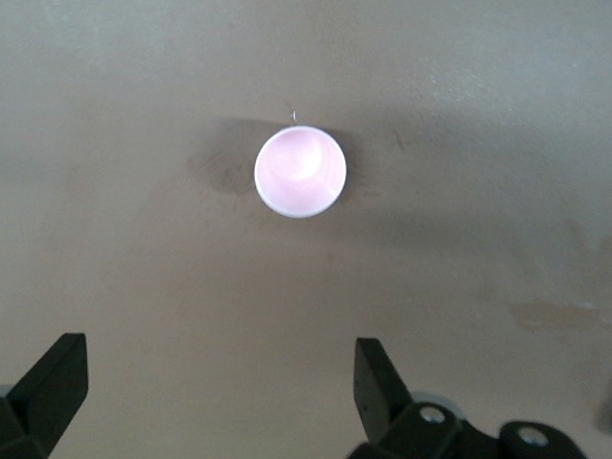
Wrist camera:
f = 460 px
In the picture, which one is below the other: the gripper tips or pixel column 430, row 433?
Pixel column 430, row 433.
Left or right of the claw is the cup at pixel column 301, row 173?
Right.
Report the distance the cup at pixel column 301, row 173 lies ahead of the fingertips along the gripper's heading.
272 mm.
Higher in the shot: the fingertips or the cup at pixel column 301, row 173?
The cup at pixel column 301, row 173.
